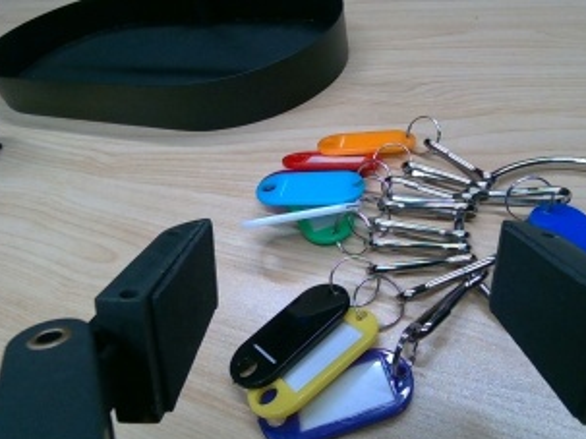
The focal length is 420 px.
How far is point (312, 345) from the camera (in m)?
0.133
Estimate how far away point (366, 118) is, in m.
0.226
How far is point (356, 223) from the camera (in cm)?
17.4
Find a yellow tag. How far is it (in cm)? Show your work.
Location: (279, 399)
Edges: (258, 413), (376, 317)
Size in the image = √((376 − 258)² + (413 − 317)²) = 152 px
Physical size ≈ 4.7 cm
Depth = focal length × physical size ÷ size in the image = 420 × 4.7 ÷ 152 = 13.0 cm
